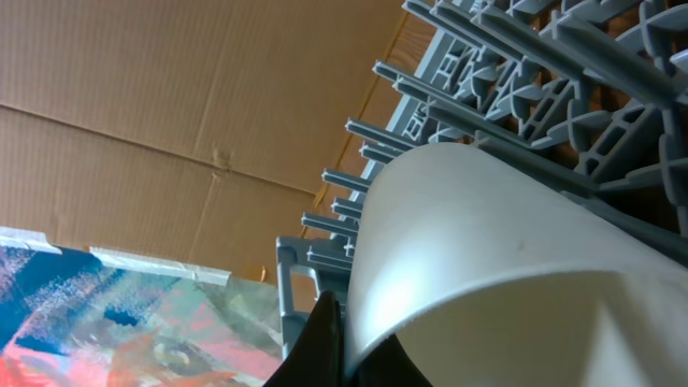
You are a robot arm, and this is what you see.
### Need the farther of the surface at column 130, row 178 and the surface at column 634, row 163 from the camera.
The surface at column 130, row 178.

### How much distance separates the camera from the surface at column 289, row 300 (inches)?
12.6 in.

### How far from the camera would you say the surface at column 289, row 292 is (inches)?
12.9 in.

